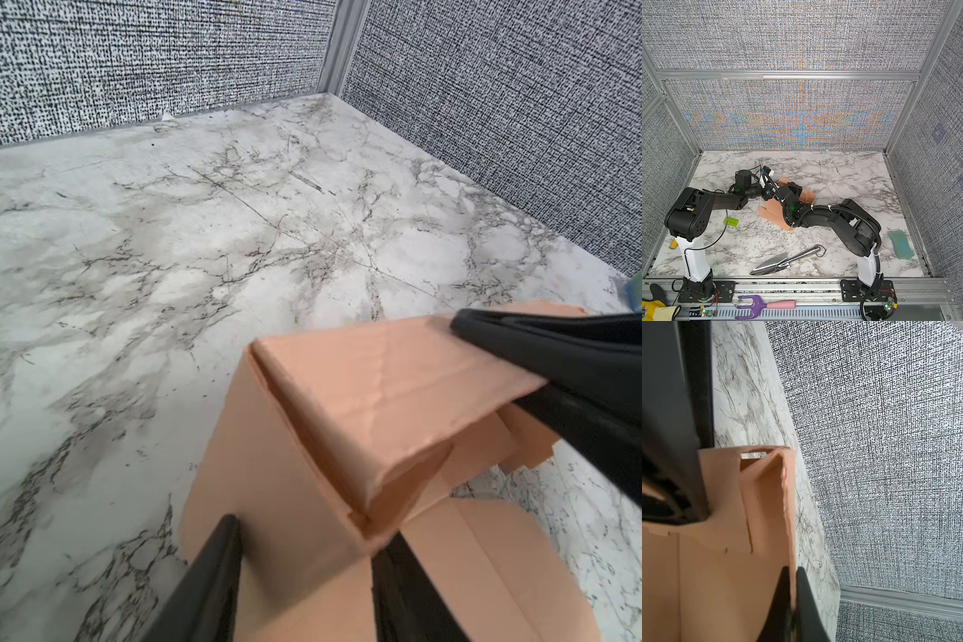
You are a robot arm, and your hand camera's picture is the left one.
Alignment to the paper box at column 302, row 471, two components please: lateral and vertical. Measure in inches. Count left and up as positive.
(+0.0, +1.4)

